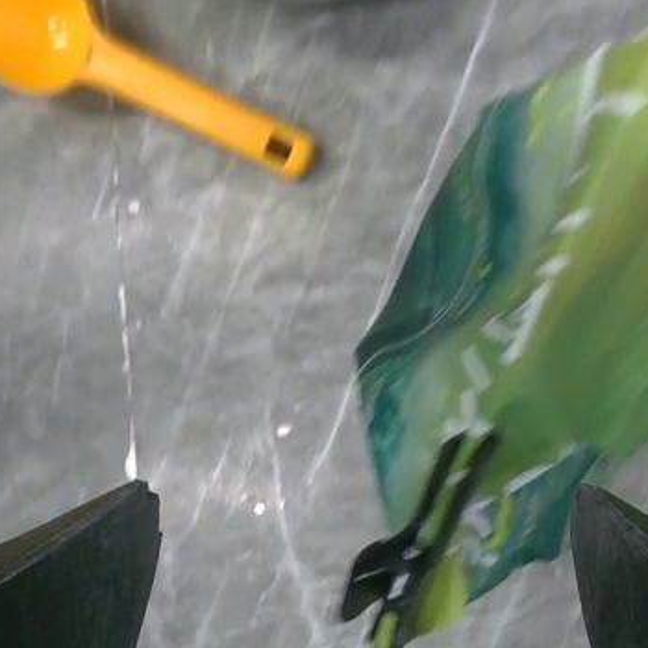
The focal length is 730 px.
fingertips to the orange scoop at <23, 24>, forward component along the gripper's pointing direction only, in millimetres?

approx. 285mm

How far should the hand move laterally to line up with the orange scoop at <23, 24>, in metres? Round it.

0.17m to the left

